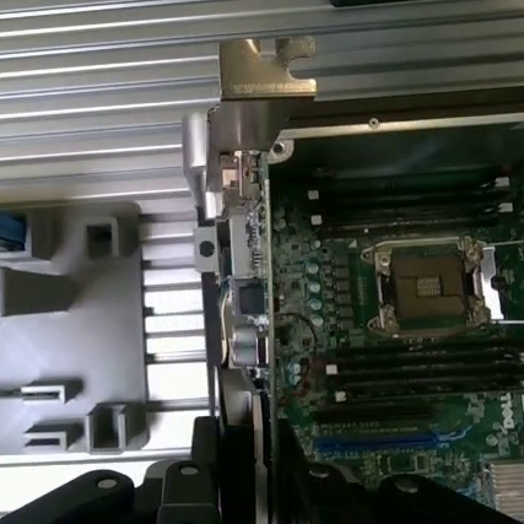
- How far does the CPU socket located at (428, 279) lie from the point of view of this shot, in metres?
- 0.383 metres.
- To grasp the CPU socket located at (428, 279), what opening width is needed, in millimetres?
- 79 millimetres.
